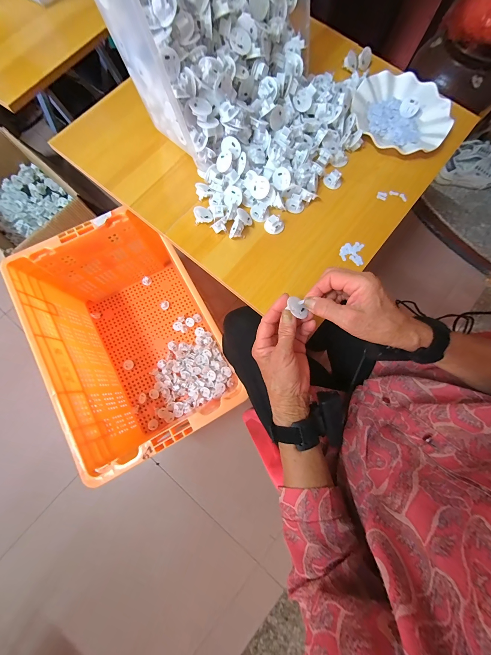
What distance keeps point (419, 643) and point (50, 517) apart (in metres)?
1.374

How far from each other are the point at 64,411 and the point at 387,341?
63.8 centimetres

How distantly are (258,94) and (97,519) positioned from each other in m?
1.554

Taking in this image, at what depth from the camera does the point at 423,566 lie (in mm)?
188

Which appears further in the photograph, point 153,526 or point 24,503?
point 153,526

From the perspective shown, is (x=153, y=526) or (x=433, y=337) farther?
(x=153, y=526)

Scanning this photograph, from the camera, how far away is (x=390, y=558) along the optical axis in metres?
0.193

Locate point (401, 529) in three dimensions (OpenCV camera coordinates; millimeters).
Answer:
(138, 178, 218)

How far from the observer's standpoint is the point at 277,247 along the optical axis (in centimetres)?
42.2

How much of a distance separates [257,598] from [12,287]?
44.54 inches

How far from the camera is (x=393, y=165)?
0.464m

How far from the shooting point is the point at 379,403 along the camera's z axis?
361 millimetres

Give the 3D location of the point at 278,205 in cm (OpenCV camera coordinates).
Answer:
(5.6, -20.6, 41.6)

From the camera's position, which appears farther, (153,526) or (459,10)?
(153,526)

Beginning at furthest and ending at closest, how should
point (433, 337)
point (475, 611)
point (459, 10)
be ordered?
point (459, 10), point (433, 337), point (475, 611)

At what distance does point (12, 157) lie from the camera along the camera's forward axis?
3.149 feet

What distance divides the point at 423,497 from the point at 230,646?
975 mm

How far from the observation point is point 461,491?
21.3 cm

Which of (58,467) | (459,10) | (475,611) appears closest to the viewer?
(475,611)

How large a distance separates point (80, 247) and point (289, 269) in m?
0.578

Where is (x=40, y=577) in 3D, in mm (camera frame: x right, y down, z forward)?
(-701, 855, 843)

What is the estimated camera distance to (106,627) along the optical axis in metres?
0.804

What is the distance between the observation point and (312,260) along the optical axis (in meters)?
0.419
